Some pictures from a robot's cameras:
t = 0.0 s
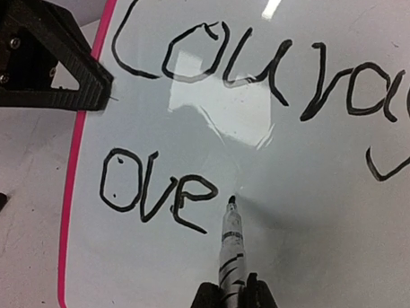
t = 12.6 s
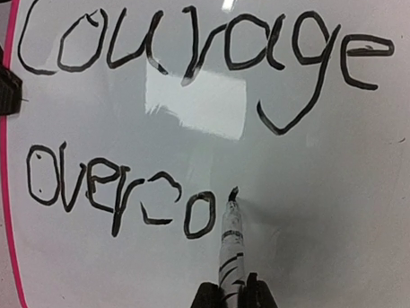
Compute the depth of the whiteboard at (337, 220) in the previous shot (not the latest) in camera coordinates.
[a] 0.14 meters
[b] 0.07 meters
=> [a] 0.14 meters
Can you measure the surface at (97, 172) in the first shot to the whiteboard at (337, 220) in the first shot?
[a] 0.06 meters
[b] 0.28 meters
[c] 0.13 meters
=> [c] 0.13 meters
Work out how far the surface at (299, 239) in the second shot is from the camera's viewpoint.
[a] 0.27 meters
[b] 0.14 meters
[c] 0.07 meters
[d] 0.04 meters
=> [b] 0.14 meters
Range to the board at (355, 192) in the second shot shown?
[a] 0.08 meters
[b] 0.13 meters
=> [b] 0.13 meters
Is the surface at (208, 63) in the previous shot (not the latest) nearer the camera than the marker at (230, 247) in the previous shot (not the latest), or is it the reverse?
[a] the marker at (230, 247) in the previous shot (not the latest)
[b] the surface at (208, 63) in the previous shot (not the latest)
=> [a] the marker at (230, 247) in the previous shot (not the latest)
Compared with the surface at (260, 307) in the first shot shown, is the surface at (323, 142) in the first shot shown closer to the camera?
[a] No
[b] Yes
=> [a] No
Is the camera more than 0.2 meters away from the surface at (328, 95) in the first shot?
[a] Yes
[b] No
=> [b] No
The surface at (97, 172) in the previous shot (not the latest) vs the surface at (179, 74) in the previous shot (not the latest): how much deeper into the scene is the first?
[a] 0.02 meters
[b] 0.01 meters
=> [a] 0.02 meters
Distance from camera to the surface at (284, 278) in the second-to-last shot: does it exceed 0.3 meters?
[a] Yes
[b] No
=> [b] No
